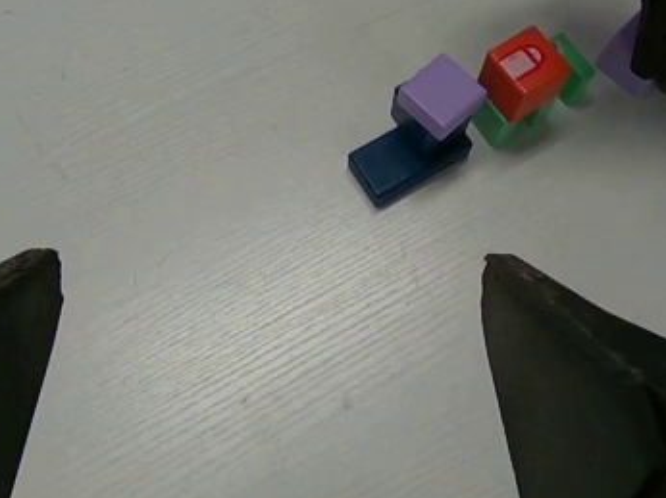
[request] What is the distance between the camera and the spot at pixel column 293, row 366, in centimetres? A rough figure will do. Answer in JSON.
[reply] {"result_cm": 37}
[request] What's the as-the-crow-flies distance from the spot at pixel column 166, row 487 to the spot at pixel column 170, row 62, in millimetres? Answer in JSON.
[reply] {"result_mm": 228}
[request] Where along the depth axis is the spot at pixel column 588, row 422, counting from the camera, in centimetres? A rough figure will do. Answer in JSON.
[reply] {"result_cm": 10}
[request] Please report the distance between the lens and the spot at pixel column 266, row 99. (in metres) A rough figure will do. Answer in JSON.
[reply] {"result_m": 0.42}
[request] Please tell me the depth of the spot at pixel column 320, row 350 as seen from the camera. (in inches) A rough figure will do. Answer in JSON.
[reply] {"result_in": 15}
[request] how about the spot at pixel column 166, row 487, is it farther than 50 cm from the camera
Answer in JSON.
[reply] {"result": false}
